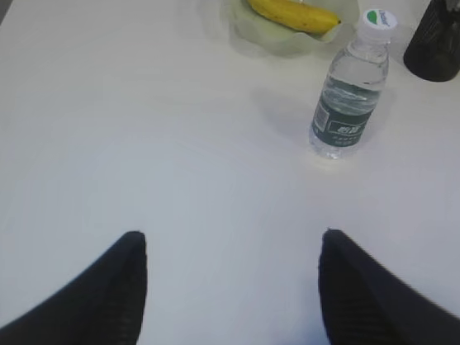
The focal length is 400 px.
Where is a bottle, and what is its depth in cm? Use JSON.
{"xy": [355, 80], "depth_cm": 39.2}
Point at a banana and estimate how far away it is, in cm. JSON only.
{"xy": [302, 17], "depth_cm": 59.4}
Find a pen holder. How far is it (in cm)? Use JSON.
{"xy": [447, 35], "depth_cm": 51.9}
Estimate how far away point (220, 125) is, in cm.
50.3
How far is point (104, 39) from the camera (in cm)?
58.8
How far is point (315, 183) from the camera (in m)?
0.460
